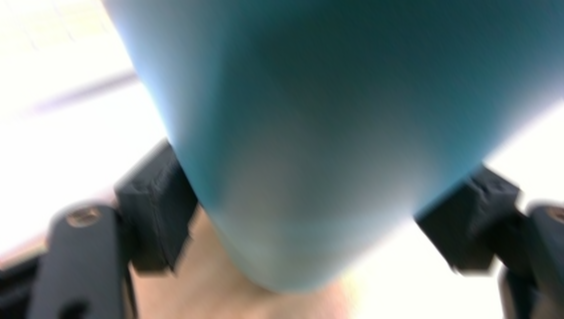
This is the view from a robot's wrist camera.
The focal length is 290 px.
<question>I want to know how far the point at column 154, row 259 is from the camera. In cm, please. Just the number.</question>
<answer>7.9</answer>
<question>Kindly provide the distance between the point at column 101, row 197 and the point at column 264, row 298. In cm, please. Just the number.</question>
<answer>9.8</answer>
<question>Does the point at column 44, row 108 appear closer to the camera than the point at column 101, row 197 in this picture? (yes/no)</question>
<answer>no</answer>
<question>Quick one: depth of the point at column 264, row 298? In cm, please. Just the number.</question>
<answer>13.2</answer>
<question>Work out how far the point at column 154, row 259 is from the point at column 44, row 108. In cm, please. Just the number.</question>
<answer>17.1</answer>
